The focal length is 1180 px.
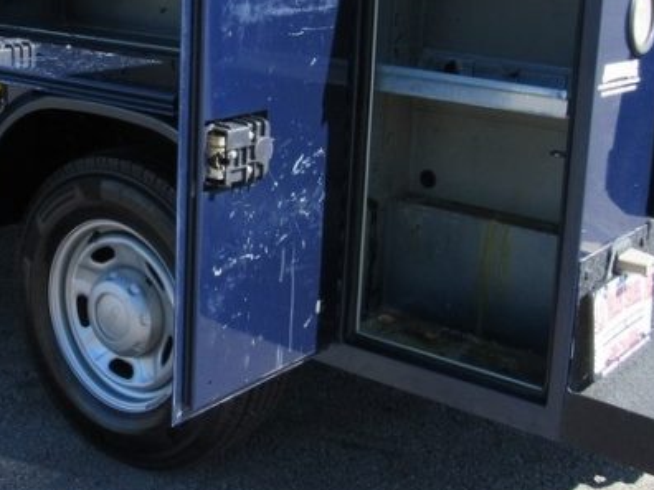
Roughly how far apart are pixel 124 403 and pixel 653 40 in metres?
1.77

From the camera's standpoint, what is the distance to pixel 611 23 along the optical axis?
8.24ft

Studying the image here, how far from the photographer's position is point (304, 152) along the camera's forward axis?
2.76 m

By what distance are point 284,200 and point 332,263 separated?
1.01ft

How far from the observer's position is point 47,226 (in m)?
3.38

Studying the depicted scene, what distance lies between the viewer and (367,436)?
3.80m

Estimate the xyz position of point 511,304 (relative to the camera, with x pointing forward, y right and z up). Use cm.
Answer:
(304, 45, -14)

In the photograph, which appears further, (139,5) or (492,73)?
(139,5)

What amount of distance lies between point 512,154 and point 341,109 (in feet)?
1.54

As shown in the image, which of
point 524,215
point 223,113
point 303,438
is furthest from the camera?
point 303,438

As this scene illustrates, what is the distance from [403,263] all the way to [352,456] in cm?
79

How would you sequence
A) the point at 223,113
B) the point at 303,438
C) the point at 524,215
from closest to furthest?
the point at 223,113, the point at 524,215, the point at 303,438

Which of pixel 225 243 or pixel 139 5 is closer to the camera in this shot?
pixel 225 243

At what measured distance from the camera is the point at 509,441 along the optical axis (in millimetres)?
3861

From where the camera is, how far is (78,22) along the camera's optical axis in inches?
166

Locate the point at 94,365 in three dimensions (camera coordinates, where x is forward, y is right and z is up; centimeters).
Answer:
(348, -69, -36)

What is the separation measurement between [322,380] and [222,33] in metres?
1.98

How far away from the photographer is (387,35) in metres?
2.98

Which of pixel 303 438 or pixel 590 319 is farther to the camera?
pixel 303 438

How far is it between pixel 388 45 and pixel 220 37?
686 millimetres

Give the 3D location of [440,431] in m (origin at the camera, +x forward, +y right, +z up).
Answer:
(3.88, 0.35, -0.59)

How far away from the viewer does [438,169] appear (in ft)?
10.2

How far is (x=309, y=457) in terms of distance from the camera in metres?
3.63
